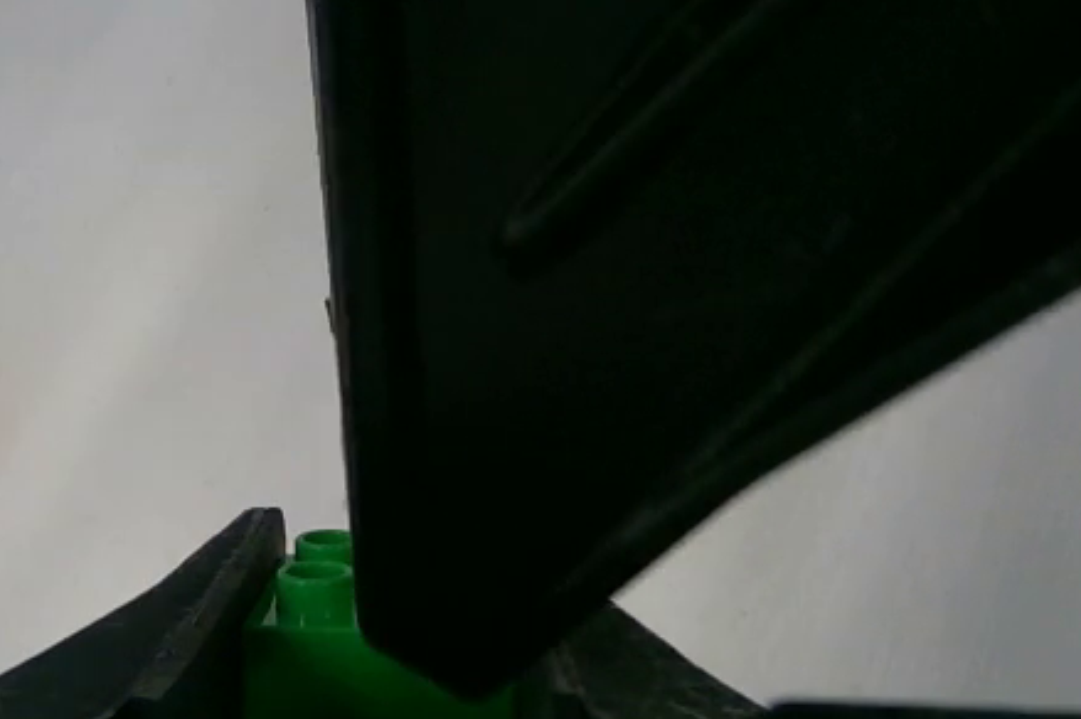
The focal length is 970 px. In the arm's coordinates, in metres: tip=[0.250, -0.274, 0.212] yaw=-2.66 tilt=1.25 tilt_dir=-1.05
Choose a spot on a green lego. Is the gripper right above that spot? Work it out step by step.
Green lego: pixel (333, 712)
Spot straight below the gripper: (463, 680)
Error right in the picture: about -0.001 m
Error up in the picture: about -0.029 m
Picture right, in the arm's axes = (cos(yaw), sin(yaw)) = (cos(-2.66), sin(-2.66)) = (-0.886, -0.463)
Picture up, in the arm's axes = (-sin(yaw), cos(yaw)) = (0.463, -0.886)
Move = error right * picture right + error up * picture up = -0.001 * (-0.886, -0.463) + (-0.029) * (0.463, -0.886) = (-0.013, 0.026) m
New position = tip + move = (0.250, -0.274) + (-0.013, 0.026) = (0.237, -0.248) m
Distance to move = sqrt((-0.013)^2 + 0.026^2) = 0.029 m
Lined up (within 0.02 m)? 0.029 >= 0.02, so no
